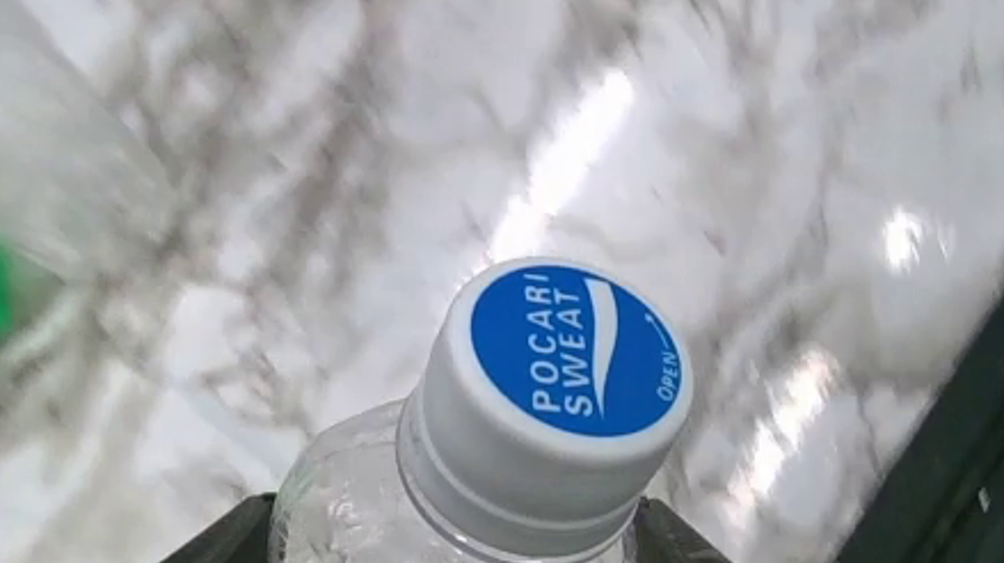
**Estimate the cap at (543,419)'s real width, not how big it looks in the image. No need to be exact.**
3 centimeters wide.

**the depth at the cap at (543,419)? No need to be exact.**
Close to 10 centimeters.

